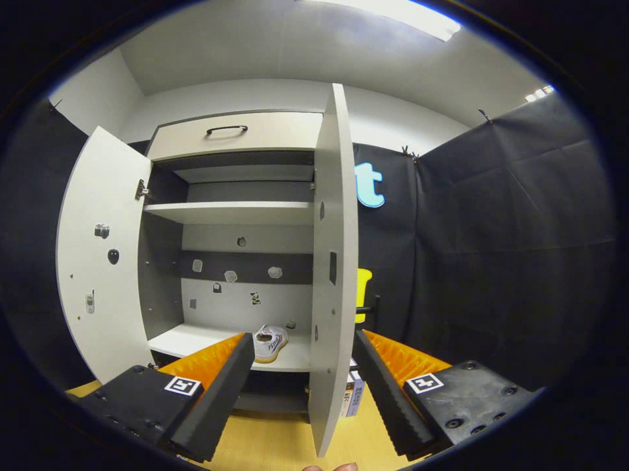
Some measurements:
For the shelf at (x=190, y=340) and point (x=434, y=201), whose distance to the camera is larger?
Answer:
point (x=434, y=201)
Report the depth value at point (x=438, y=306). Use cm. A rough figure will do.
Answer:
86cm
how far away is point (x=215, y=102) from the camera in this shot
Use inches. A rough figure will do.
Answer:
40in
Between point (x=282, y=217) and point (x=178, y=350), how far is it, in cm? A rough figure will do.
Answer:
54cm
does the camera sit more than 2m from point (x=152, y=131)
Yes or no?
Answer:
no
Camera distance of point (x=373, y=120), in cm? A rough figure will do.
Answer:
120cm
